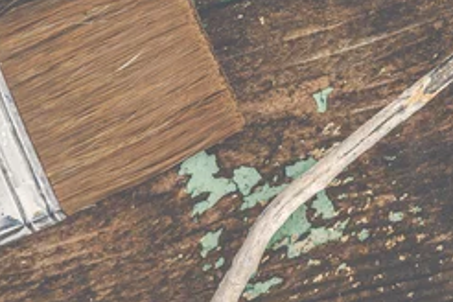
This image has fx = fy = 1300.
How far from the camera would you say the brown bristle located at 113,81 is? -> 39.3 cm
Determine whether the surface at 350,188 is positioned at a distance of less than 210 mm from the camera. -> no
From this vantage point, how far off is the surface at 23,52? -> 38.9 cm
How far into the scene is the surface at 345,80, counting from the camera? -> 41.8 cm
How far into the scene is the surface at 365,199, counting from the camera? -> 42.0 cm
